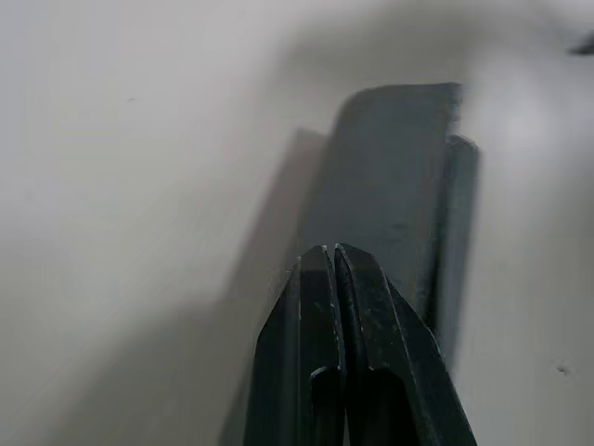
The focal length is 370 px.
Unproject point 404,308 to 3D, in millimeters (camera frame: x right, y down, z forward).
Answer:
(20, 16, 69)

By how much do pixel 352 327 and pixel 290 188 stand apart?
0.342 ft

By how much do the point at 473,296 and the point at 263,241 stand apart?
0.296 feet

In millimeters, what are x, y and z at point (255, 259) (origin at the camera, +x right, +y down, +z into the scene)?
(-17, 14, 148)

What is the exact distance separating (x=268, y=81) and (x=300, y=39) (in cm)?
3.8

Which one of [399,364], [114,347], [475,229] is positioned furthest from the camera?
[475,229]

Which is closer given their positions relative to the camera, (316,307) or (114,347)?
(316,307)

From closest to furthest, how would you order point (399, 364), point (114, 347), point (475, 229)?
point (399, 364) → point (114, 347) → point (475, 229)

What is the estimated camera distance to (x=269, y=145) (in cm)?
17.1

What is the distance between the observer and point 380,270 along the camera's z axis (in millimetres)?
78

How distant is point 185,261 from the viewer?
14.3cm

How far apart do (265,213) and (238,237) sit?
0.02 metres

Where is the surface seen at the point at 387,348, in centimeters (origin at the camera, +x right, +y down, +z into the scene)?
(1.5, 2.0, 6.0)

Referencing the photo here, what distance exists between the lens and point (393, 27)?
0.725ft

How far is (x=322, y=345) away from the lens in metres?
0.06

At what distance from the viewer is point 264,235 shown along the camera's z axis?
0.15 meters

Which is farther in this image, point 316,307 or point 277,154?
point 277,154

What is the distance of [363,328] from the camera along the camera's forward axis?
0.06m

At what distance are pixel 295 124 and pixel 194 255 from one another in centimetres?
8.0

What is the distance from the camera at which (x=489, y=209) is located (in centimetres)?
17.3

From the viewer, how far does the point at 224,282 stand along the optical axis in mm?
143

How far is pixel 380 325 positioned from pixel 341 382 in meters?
0.01

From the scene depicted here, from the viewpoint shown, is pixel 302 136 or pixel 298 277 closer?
pixel 298 277
